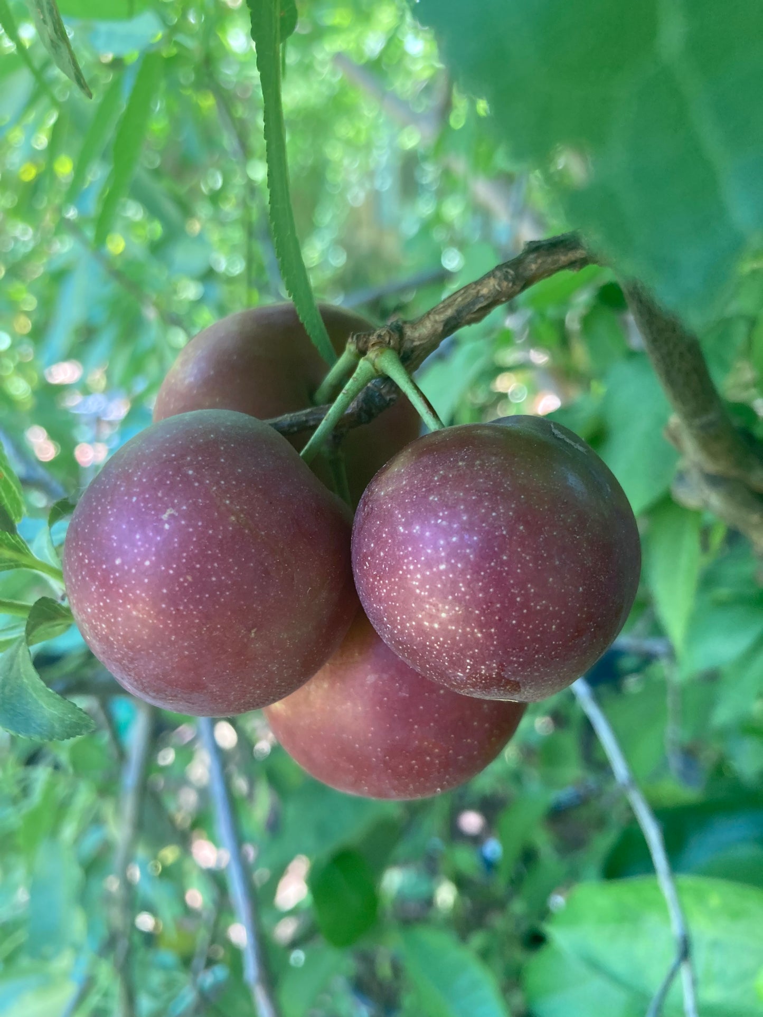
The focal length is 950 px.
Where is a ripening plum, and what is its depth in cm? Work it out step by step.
Pixel: (209, 566)
Edges: (170, 419), (249, 709)
Apparent size = √((249 − 170)² + (709 − 419)²) = 301 px
True size ≈ 3.0 cm
Depth = focal length × true size ÷ apparent size = 950 × 3.0 ÷ 301 = 9.5 cm
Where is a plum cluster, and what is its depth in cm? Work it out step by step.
Pixel: (340, 589)
Edges: (79, 507), (621, 626)
Apparent size = √((621 − 79)² + (626 − 507)²) = 555 px
True size ≈ 5.4 cm
Depth = focal length × true size ÷ apparent size = 950 × 5.4 ÷ 555 = 9.2 cm
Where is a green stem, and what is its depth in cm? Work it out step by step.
Pixel: (339, 409)
Edges: (304, 459), (369, 361)
Apparent size = √((369 − 304)² + (459 − 361)²) = 118 px
True size ≈ 1.2 cm
Depth = focal length × true size ÷ apparent size = 950 × 1.2 ÷ 118 = 9.7 cm
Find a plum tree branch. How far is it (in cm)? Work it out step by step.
Pixel: (446, 324)
Edges: (282, 431), (578, 236)
Apparent size = √((578 − 282)² + (431 − 236)²) = 354 px
True size ≈ 3.6 cm
Depth = focal length × true size ÷ apparent size = 950 × 3.6 ÷ 354 = 9.7 cm
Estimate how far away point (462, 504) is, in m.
0.089
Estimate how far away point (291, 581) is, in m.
0.093
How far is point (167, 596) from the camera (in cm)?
9.1
